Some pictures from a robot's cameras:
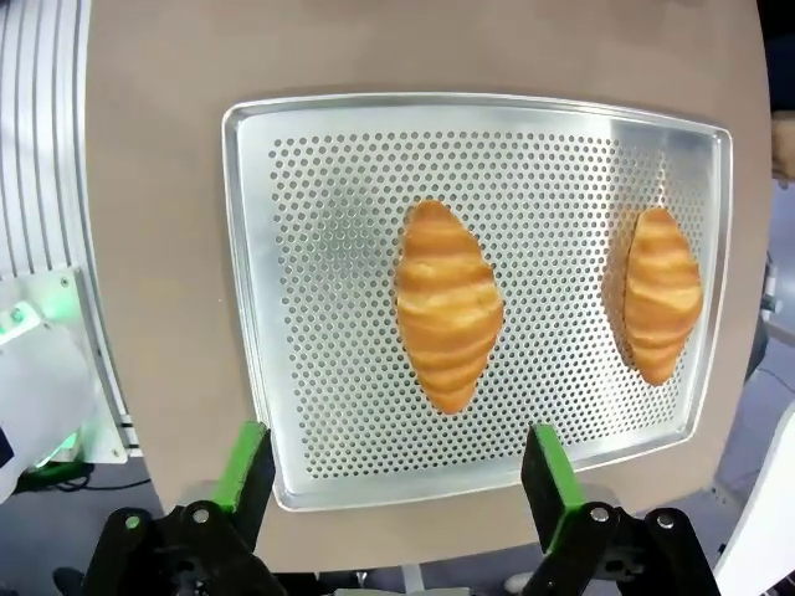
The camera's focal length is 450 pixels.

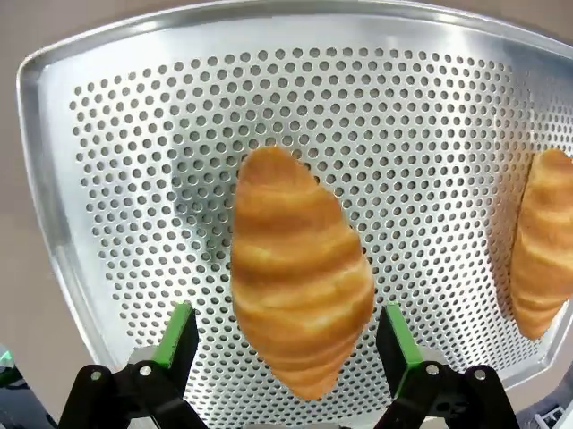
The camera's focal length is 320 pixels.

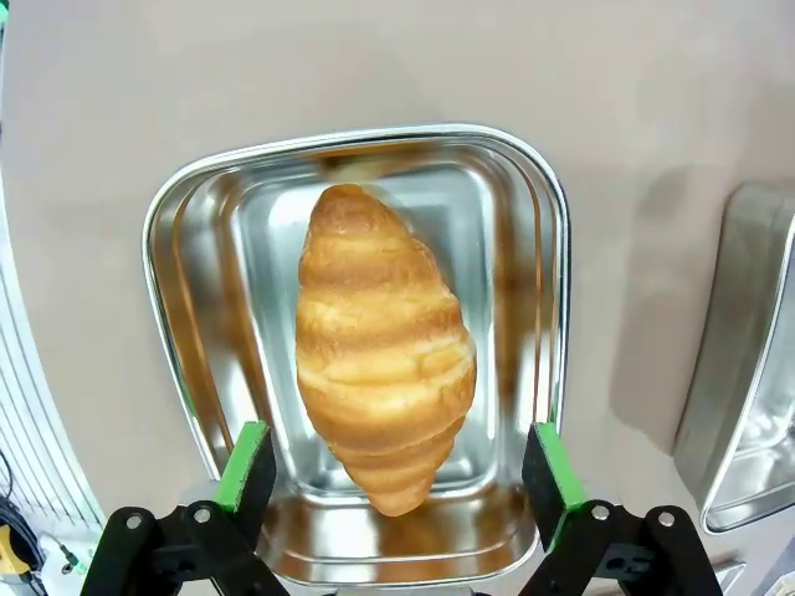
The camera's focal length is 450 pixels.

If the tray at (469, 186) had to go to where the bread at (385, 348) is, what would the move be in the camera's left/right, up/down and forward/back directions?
3.1 cm left, then 5.9 cm down, then 1.8 cm back.
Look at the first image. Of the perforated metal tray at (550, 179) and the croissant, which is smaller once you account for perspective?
The croissant.
